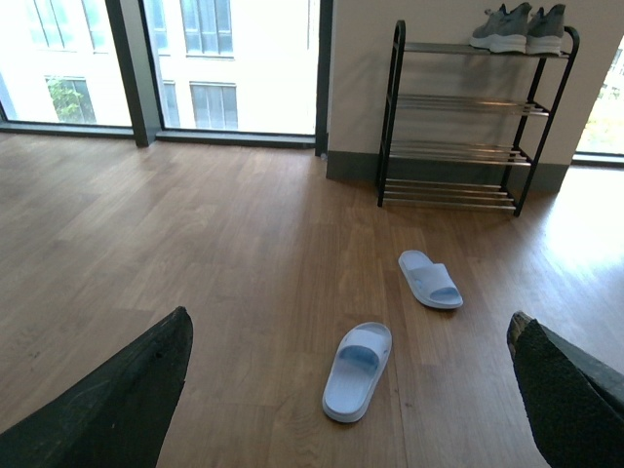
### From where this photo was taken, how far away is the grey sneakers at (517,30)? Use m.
0.993 meters

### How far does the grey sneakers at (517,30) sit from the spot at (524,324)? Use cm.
116.2 centimeters

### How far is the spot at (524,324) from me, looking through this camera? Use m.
0.093 meters

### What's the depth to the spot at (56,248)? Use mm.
1018 millimeters

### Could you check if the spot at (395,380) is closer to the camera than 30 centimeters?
Nope

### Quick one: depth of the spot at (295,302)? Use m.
0.858 meters

